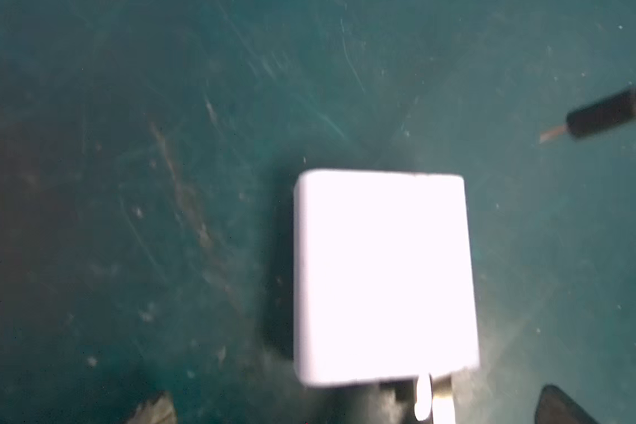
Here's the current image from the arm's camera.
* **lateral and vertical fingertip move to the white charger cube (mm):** right 7, up 24
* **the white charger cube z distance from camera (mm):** 97
